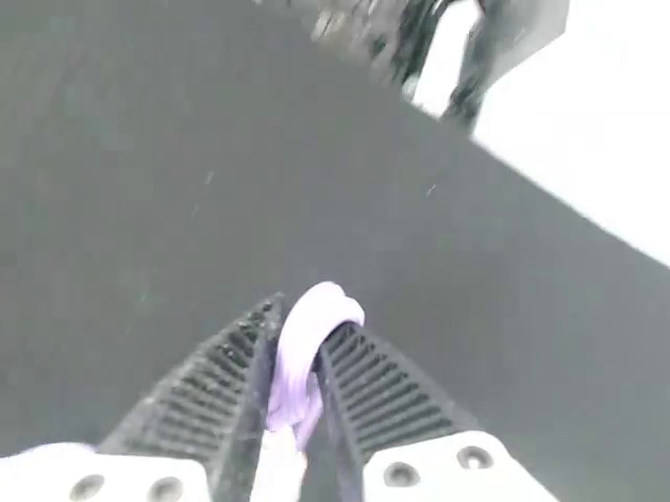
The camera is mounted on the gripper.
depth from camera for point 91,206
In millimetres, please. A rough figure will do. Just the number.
223
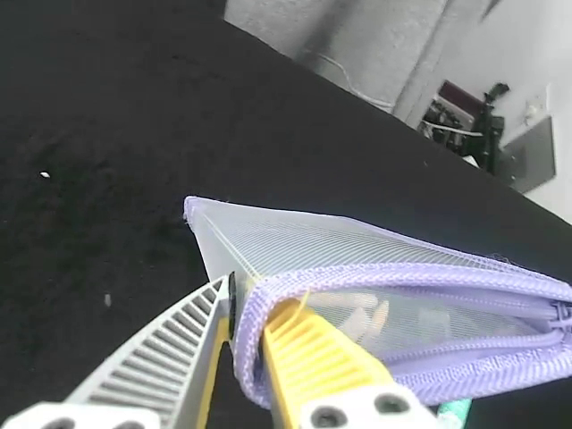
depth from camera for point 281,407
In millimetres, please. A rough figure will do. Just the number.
86
